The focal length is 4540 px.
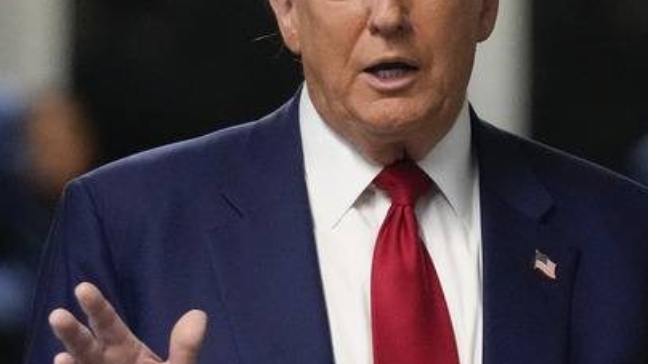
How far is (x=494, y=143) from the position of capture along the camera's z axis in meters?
6.24

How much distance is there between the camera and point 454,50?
232 inches

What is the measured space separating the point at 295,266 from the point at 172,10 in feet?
25.2

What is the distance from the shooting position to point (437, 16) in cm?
584

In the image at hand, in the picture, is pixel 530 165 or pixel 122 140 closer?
pixel 530 165

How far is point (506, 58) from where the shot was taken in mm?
13487

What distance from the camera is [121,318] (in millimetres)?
5671

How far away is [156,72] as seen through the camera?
44.5ft

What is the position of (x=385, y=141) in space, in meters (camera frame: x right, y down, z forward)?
(0.08, -0.05, 5.98)

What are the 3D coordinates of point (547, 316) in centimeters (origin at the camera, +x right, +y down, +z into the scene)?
(29, 18, 592)

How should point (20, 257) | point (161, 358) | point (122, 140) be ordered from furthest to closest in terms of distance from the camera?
point (122, 140)
point (20, 257)
point (161, 358)

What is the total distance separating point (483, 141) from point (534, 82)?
7.30 metres

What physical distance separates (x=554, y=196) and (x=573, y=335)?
0.86ft

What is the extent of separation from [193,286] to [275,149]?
32 cm

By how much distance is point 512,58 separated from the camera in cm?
1349

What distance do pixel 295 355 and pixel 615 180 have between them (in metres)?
0.73

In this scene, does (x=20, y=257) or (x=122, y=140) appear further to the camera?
(x=122, y=140)

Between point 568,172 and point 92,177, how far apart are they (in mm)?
695

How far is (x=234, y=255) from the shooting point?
5.92m

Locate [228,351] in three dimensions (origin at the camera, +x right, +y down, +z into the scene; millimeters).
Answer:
(-122, 216, 5779)

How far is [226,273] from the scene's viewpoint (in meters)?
5.88

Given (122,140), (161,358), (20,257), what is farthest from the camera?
(122,140)
